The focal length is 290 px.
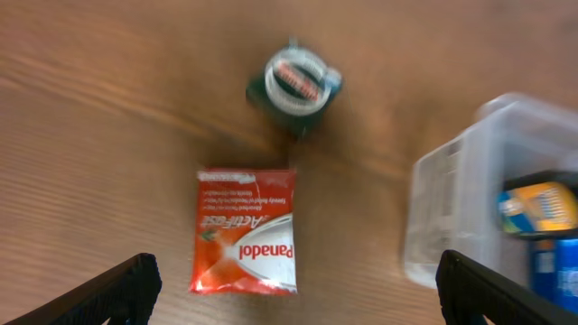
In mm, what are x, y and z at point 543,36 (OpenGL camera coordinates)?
(302, 152, -348)

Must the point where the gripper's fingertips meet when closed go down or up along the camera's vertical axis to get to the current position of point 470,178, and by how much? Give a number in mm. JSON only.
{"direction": "up", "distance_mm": 25}

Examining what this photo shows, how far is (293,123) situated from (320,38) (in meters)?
0.112

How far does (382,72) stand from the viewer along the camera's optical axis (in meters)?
0.296

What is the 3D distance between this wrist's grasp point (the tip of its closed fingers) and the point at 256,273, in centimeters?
10.7

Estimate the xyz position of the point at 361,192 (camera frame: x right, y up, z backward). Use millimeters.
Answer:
(61, -26, -257)

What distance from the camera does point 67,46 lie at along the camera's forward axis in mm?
250

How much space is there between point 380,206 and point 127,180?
0.688 feet

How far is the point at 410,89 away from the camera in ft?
0.971

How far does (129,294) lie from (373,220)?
8.19 inches

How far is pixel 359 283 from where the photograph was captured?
0.775ft

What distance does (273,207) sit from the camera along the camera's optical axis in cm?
20.3

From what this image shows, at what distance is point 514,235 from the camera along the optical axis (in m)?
0.259

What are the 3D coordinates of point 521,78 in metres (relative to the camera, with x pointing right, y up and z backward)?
(0.257, 0.094, -0.324)

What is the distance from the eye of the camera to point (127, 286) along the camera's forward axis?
0.260 feet

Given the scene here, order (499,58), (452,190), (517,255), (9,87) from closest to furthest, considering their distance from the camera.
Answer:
(452,190) → (9,87) → (517,255) → (499,58)

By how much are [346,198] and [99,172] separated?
0.200 m

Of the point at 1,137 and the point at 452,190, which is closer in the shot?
the point at 452,190

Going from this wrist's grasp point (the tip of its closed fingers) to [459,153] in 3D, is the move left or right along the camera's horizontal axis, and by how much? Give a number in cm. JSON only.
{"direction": "right", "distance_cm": 10.8}

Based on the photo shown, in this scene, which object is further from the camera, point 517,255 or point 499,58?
point 499,58

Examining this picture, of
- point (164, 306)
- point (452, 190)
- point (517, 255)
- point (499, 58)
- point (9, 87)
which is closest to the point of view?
point (452, 190)

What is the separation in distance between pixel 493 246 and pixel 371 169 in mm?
130

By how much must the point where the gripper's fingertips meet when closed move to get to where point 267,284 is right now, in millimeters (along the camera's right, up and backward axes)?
(-15, -46, -96)

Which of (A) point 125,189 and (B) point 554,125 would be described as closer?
(B) point 554,125

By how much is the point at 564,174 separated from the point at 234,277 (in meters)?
0.250

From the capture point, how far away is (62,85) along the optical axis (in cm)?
24.0

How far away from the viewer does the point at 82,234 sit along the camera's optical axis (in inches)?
8.40
